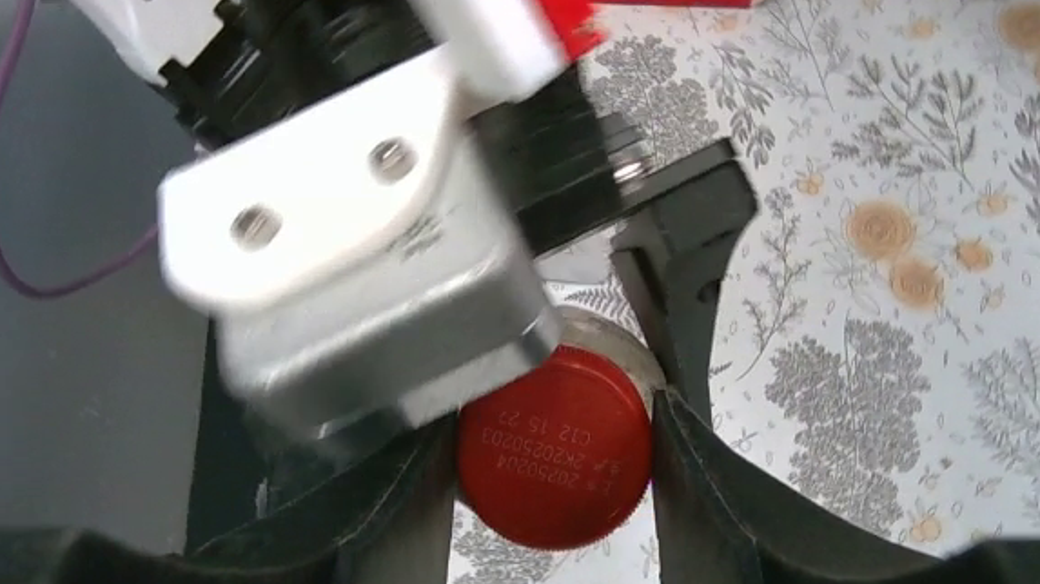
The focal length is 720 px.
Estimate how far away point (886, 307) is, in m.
0.424
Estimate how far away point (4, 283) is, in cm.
56.9
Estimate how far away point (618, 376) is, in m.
0.137
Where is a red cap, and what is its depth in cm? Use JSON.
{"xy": [554, 456], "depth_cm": 13.6}
